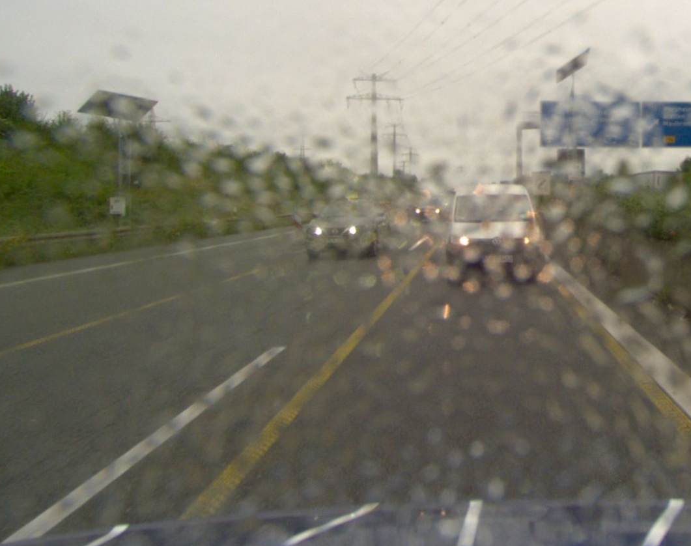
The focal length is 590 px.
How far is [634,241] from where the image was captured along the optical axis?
9.75m

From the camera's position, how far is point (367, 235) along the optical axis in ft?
51.4

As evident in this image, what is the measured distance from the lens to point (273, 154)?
244 ft

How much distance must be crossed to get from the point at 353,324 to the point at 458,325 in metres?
1.40

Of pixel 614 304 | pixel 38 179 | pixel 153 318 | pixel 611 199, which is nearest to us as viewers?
pixel 614 304

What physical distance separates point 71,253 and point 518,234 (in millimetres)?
15211

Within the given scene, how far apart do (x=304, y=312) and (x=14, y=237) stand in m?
14.0

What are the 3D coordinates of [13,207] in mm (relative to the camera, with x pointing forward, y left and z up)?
(24144, 11267, 2511)

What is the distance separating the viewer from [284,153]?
76398 mm

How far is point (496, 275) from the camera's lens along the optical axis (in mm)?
10331

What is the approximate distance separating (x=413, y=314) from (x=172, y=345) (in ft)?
10.2

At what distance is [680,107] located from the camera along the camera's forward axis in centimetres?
4782

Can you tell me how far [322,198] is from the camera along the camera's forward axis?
64646 millimetres

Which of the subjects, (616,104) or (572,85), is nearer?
(572,85)

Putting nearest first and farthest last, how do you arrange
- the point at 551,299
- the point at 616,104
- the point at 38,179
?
1. the point at 551,299
2. the point at 38,179
3. the point at 616,104

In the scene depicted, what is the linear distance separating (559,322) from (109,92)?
23.1m

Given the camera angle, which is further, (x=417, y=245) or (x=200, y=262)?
(x=417, y=245)

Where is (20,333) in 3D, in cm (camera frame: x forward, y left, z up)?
(921, 410, -73)

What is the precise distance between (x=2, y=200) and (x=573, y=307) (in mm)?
23088

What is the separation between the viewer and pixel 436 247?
19.4 m

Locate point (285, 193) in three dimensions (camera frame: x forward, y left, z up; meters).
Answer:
(60.67, 5.13, 7.92)

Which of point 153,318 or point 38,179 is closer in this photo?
point 153,318

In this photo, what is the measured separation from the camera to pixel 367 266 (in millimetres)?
14853
